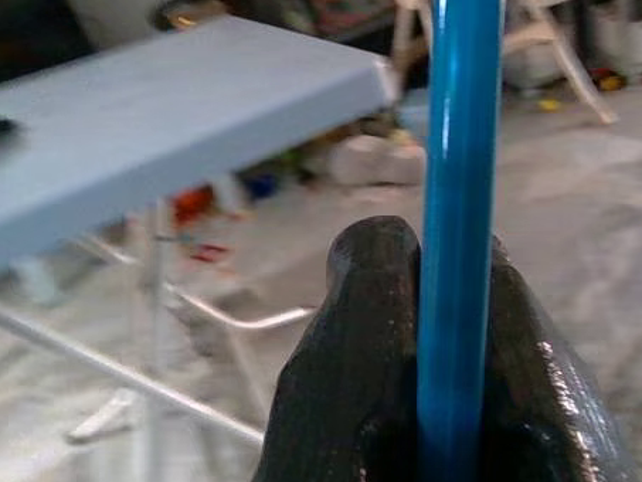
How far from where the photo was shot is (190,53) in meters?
0.88

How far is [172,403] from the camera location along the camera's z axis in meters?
0.85

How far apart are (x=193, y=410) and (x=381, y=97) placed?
0.55m

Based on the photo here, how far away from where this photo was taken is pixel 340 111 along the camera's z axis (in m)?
0.55

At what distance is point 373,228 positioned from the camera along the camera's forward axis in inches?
3.41

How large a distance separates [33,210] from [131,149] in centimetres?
9.8

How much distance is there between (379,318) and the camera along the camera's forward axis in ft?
0.22

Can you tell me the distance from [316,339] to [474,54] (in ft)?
0.12

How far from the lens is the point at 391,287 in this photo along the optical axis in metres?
0.07

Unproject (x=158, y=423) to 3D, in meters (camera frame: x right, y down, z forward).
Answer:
(-0.240, 0.270, 0.886)

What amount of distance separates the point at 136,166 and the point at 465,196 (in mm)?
489

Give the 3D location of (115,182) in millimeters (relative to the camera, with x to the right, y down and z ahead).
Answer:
(-175, -51, 509)

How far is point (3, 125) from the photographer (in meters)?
0.73

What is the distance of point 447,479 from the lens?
60 millimetres

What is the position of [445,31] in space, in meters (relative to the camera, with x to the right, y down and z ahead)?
(0.014, -0.023, 0.061)

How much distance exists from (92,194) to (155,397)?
1.388ft

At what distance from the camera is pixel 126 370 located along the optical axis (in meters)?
0.82
